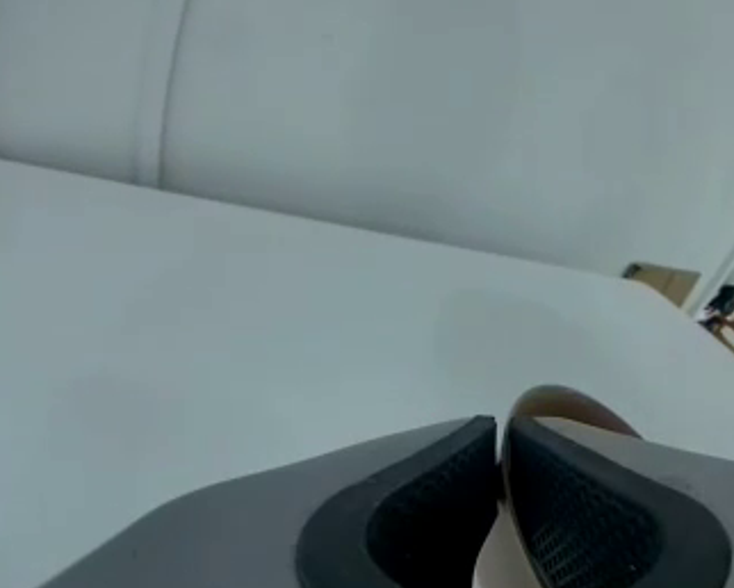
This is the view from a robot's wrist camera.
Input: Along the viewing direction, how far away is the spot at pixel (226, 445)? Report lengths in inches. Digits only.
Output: 8.8
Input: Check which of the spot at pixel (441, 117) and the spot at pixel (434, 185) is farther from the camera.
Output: spot at pixel (434, 185)
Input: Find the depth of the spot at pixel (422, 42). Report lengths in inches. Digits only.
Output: 14.7
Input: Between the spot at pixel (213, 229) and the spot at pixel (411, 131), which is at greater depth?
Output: spot at pixel (411, 131)
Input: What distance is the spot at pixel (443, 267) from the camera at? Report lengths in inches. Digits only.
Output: 17.6
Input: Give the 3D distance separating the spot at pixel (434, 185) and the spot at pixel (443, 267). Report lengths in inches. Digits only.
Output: 5.9
